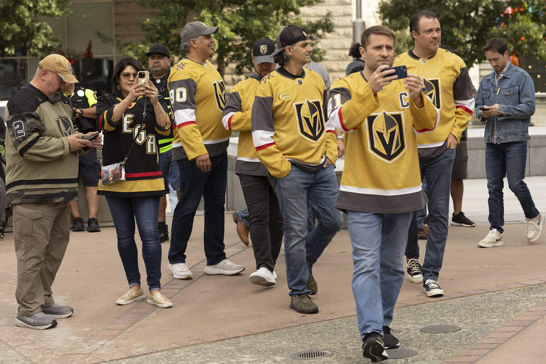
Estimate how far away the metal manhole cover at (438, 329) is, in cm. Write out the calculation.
Opposite edges: (420, 329), (460, 328)
Physical span ≈ 26.0 cm
Span in pixels = √((460 − 420)² + (329 − 328)²) = 40 px
Focal length ≈ 1390 px
Distance from the camera = focal length × physical span / span in pixels = 1390 × 26.0 / 40 = 903.5 cm
